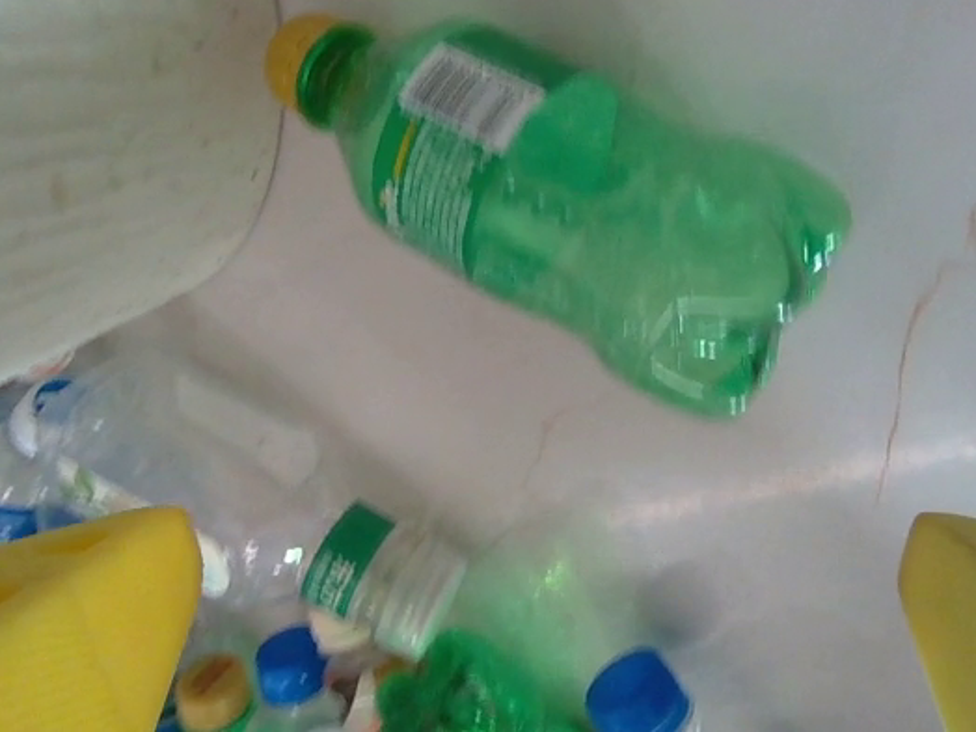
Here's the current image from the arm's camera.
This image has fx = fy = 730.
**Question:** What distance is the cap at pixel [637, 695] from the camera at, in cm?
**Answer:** 22.9

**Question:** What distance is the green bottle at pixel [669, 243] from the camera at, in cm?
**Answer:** 14.6

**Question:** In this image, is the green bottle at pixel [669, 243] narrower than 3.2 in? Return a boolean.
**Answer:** True

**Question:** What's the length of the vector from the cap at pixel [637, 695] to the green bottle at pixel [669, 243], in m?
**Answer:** 0.161

